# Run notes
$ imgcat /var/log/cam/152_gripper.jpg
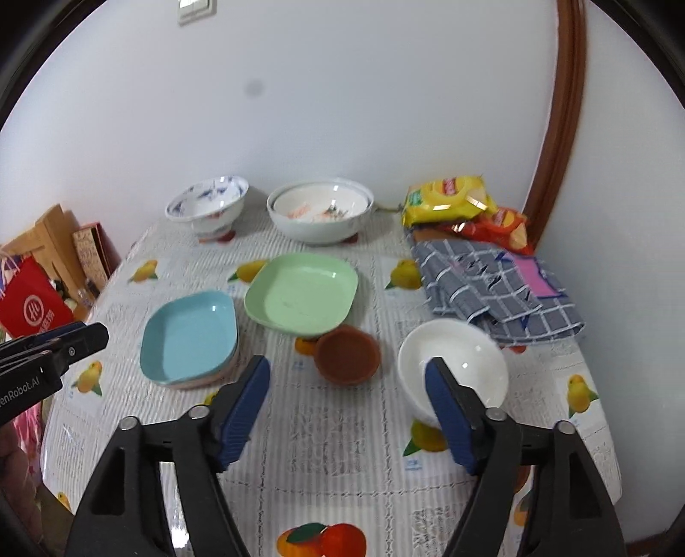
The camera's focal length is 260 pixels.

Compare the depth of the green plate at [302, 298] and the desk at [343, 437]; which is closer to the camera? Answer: The desk
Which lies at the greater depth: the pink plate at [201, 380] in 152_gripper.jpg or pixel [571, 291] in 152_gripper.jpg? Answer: Pixel [571, 291] in 152_gripper.jpg
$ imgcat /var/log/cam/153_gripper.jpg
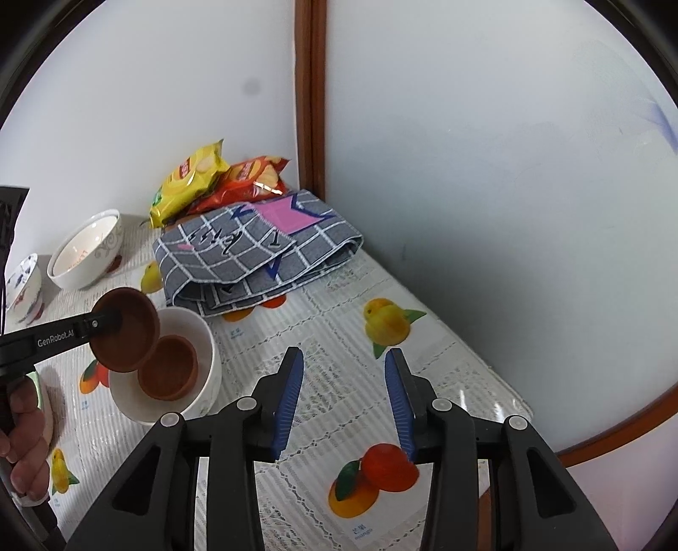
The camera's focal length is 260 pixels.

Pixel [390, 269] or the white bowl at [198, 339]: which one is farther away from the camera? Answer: Pixel [390, 269]
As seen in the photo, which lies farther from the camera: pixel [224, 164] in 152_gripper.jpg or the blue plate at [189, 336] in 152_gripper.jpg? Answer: Pixel [224, 164] in 152_gripper.jpg
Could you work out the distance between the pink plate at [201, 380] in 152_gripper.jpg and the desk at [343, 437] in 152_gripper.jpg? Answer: Approximately 6.4 inches
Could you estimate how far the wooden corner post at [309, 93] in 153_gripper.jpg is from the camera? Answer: Approximately 17.8 inches
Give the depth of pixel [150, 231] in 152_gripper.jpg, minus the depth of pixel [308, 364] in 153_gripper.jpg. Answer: 9.7 inches
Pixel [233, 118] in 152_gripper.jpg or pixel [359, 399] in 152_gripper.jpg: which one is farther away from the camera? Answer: Pixel [233, 118] in 152_gripper.jpg
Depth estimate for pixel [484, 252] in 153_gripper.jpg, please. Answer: Approximately 13.0 inches
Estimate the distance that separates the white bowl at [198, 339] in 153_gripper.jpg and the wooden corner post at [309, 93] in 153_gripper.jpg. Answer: Approximately 21.2 inches
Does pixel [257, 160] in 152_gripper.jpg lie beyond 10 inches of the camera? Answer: Yes
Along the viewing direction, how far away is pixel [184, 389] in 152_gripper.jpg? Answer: Approximately 10.2 inches
